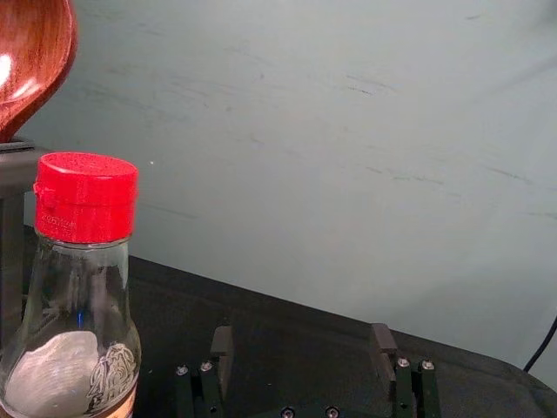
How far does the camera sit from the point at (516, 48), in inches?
22.0
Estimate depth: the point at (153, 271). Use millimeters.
384
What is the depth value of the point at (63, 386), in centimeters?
11.3
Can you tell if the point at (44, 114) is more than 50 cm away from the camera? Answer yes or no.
Yes
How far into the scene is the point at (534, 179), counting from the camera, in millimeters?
614
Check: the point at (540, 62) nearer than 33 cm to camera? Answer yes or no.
No
